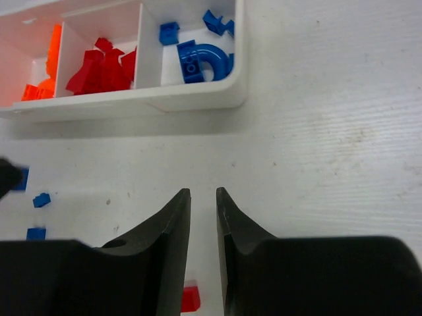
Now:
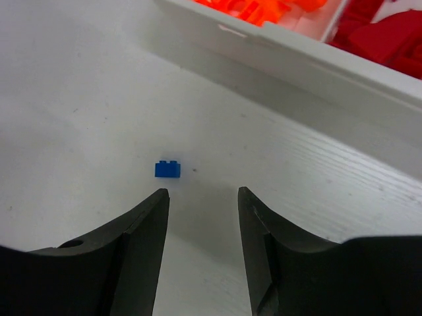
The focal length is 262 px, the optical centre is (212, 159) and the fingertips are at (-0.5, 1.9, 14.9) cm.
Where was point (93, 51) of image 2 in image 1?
out of view
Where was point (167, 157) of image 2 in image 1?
[41, 193]
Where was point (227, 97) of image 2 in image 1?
[58, 143]
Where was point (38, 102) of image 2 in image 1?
out of view
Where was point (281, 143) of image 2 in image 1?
[91, 153]
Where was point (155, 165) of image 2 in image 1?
[33, 201]
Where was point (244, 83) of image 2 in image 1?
[64, 131]
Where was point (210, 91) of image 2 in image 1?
[49, 145]
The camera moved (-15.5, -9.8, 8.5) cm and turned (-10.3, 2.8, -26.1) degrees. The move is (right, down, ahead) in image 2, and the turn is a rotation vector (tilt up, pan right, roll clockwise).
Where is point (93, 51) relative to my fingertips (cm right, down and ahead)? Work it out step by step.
Match in image 1: out of view, so can't triangulate
Estimated depth ≈ 20.5 cm
Right of the camera ≈ -9.4 cm
Down from the camera ≈ -8.7 cm
From the fingertips = (right, down, depth) - fingertips = (-9.4, -8.7, 20.5) - (-0.5, 1.9, 14.9) = (-8.9, -10.6, 5.6) cm
Between the fingers? no
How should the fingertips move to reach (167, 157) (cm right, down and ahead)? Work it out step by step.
Match in image 1: (41, 193)
Lens distortion: small
With the camera's turn undone = (41, 193) rotated by (10.3, -2.8, 26.1) degrees = (32, 62)
Shift in x = 32 - 167 = -135 px
Pixels from centre = 32 - 212 = -180 px
Depth = (focal length · move right - pixels from centre · move ahead) / shift = (262 · (-15.5) - (-180) · 8.5) / (-135) = (-4061 - (-1530)) / (-135) = -2531 / (-135) = 18.7 cm
Right of the camera = (x - centre x) · depth / focal length = (167 - 212) · 18.7 / 262 = -3.2 cm
Down from the camera = (y - centre y) · depth / focal length = (157 - 159) · 18.7 / 262 = -0.1 cm
From the fingertips = (right, down, depth) - fingertips = (-3.2, -0.1, 18.7) - (-0.5, 1.9, 14.9) = (-2.7, -2.0, 3.8) cm
Between the fingers? no
